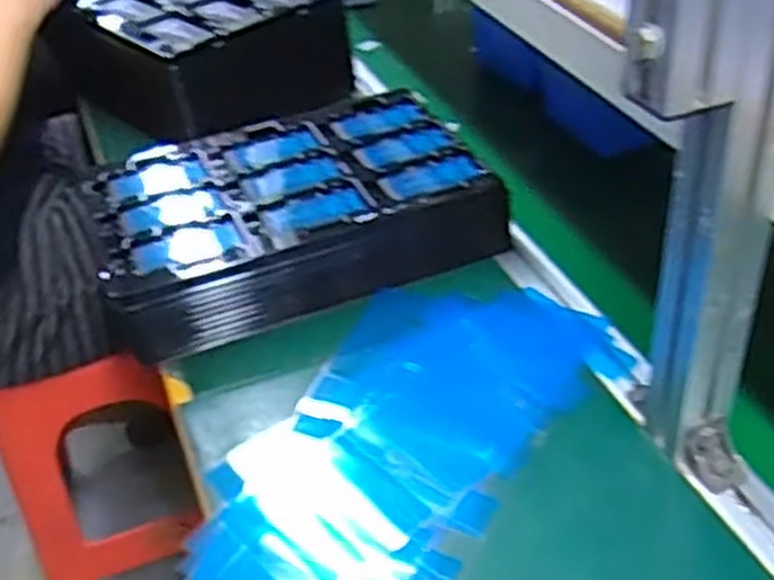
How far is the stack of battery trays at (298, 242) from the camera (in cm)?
79.2
